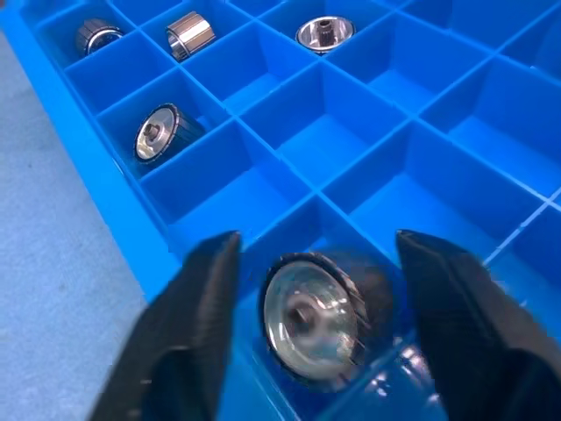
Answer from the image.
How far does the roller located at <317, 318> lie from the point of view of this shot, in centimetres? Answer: 9.0cm.
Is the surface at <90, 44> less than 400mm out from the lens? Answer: Yes.
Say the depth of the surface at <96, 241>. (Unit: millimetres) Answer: 185mm.
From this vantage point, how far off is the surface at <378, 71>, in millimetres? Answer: 189mm.
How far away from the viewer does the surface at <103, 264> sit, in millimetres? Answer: 177mm.
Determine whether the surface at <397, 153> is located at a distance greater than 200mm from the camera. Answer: No.
